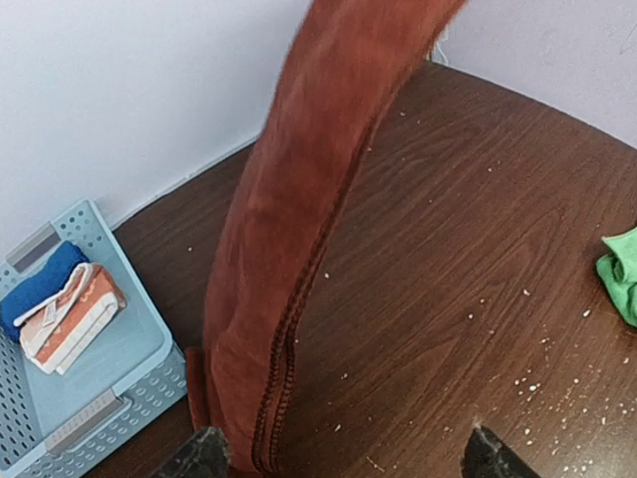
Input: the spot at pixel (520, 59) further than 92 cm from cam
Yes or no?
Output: no
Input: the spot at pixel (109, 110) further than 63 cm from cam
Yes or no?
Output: no
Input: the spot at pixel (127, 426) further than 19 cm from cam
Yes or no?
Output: yes
